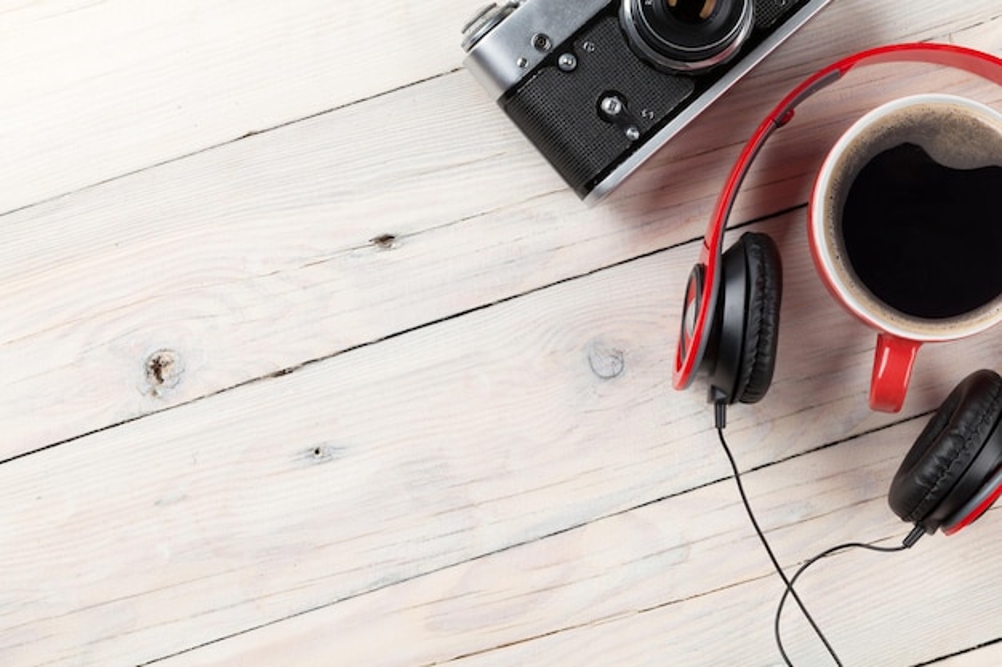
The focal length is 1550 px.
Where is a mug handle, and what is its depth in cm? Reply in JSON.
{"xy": [892, 371], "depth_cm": 64.6}
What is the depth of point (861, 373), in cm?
69.0
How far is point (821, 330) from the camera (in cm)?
69.0
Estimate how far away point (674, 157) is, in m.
0.689
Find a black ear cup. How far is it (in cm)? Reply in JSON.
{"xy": [746, 322], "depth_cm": 62.8}
